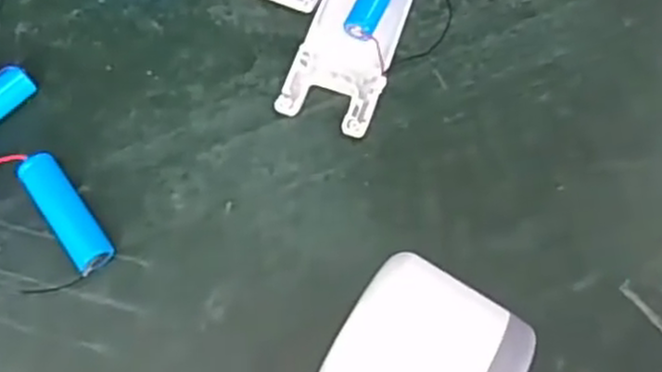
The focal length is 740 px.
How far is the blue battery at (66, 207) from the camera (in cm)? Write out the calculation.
Opposite edges: (28, 156), (101, 265)
Physical span ≈ 5.2 cm
Span in pixels = sqrt((101 - 28)^2 + (265 - 156)^2) = 131 px
Distance = focal length * physical span / span in pixels = 740 * 5.2 / 131 = 29.4 cm
